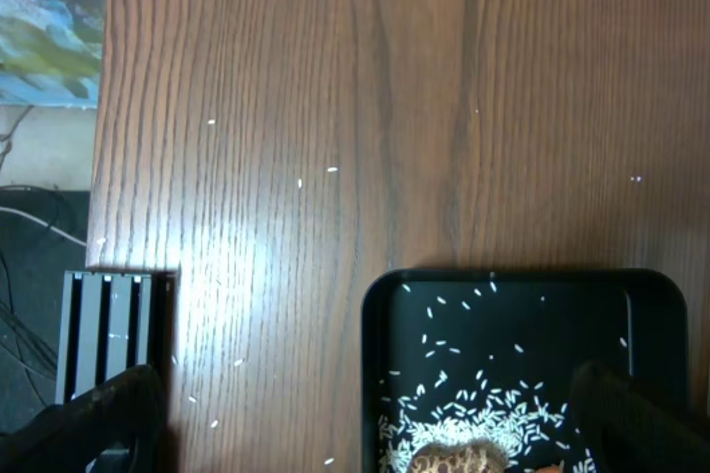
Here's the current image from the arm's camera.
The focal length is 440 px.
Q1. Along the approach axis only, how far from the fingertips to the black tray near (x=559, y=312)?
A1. ~6.4 inches

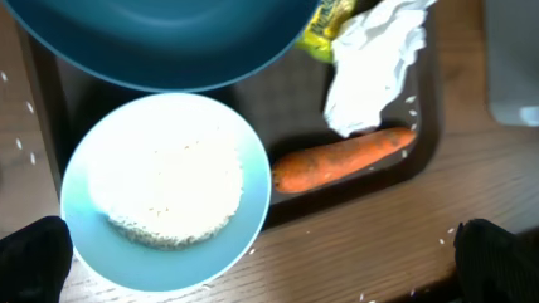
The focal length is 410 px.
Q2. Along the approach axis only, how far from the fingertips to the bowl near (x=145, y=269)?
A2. ~4.3 inches

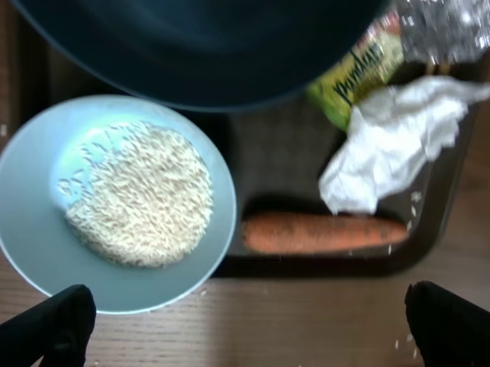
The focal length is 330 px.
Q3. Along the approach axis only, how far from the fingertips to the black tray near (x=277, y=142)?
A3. ~5.8 inches

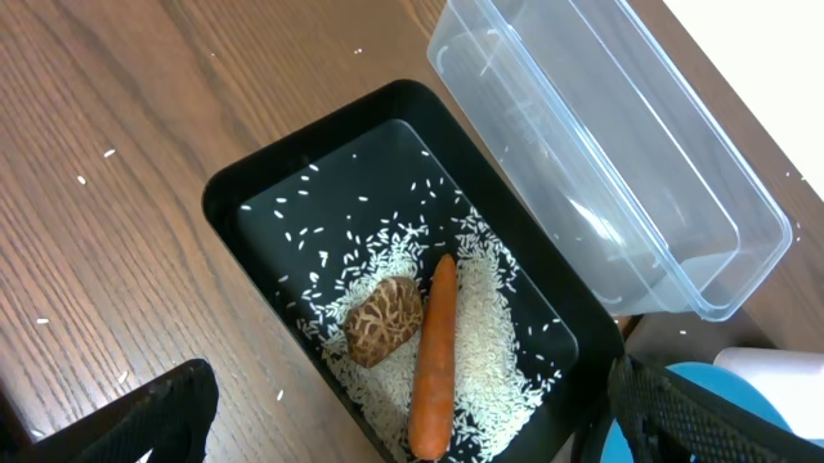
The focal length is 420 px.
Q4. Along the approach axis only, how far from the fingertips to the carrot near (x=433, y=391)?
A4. ~4.9 inches

